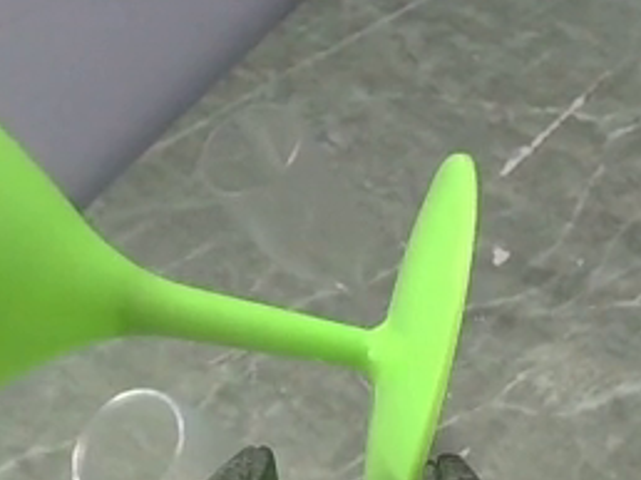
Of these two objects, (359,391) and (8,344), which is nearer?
(8,344)

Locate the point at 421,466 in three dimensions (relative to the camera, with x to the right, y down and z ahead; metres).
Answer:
(0.015, 0.033, 0.140)

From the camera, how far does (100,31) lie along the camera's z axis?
800 millimetres

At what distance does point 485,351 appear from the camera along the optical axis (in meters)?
0.59

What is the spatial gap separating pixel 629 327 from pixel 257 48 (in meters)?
0.42

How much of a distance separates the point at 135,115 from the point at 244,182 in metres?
0.15

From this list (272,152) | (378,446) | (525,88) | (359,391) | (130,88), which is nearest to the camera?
(378,446)

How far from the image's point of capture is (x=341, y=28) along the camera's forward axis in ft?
2.67

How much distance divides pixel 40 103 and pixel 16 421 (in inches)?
9.85

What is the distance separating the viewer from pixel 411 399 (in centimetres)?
14.8

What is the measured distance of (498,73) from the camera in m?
0.72

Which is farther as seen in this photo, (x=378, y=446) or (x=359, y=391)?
(x=359, y=391)

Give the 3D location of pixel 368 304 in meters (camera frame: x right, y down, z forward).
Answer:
(0.033, 0.044, 0.650)

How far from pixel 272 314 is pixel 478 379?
43.2cm

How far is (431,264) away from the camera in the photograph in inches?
6.37

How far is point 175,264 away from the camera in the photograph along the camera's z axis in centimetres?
74.5

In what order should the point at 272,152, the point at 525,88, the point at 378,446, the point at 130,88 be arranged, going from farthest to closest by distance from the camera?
1. the point at 130,88
2. the point at 272,152
3. the point at 525,88
4. the point at 378,446

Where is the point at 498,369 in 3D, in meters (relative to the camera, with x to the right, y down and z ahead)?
(0.108, 0.079, 0.584)

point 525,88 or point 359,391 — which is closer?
point 359,391

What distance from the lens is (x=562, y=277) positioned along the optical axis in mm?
601

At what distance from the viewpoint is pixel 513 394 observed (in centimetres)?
57.1

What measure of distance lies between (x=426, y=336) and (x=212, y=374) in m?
0.53

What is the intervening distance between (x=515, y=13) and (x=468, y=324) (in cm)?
26.2
